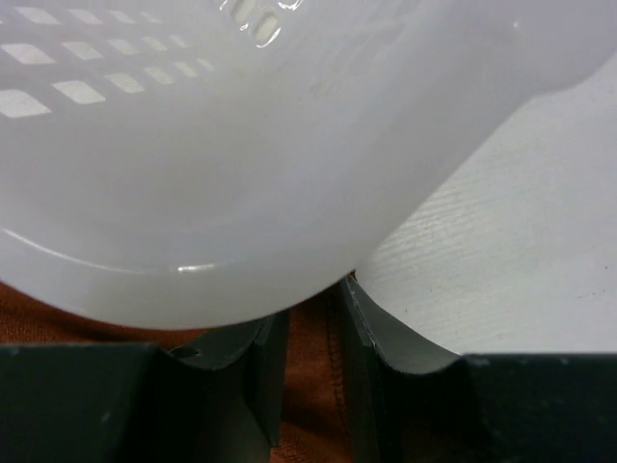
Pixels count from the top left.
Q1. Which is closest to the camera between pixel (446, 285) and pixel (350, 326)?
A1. pixel (350, 326)

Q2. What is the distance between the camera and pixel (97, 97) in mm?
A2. 143mm

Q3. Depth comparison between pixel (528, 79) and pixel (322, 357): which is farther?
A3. pixel (322, 357)

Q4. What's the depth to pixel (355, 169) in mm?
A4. 150mm

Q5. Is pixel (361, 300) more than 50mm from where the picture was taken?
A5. yes

